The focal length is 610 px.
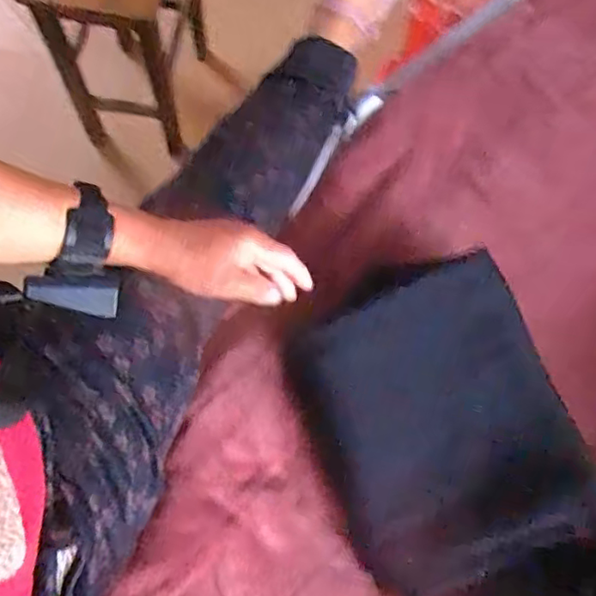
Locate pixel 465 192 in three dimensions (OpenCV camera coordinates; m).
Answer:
(0.187, -0.117, 0.696)

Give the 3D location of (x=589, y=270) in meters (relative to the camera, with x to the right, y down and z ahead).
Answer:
(0.329, -0.030, 0.710)

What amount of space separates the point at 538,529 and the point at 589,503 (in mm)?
51

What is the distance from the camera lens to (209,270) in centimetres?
48.1

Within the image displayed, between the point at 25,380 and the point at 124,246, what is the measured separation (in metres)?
0.125

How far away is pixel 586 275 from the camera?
0.707m

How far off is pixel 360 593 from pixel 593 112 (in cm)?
62.7

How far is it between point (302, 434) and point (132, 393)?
19.6 cm

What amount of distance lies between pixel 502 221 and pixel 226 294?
1.170 feet

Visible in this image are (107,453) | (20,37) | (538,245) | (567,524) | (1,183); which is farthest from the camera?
(20,37)

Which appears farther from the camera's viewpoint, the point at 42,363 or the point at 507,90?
the point at 507,90

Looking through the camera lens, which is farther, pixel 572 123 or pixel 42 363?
pixel 572 123

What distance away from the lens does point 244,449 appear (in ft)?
1.953

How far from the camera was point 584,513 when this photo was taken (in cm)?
56.2

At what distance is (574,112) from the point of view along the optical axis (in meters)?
0.777

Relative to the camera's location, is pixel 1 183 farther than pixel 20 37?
No

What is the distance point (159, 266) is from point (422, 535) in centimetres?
35.4

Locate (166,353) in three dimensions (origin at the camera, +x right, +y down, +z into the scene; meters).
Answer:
(-0.115, 0.048, 0.523)

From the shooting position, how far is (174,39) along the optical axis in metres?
1.513

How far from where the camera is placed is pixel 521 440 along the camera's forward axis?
594 mm

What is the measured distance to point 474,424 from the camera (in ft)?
1.996

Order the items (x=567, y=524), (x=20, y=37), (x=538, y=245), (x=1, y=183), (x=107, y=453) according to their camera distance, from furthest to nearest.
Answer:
(x=20, y=37), (x=538, y=245), (x=567, y=524), (x=107, y=453), (x=1, y=183)

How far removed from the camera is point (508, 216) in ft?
2.300
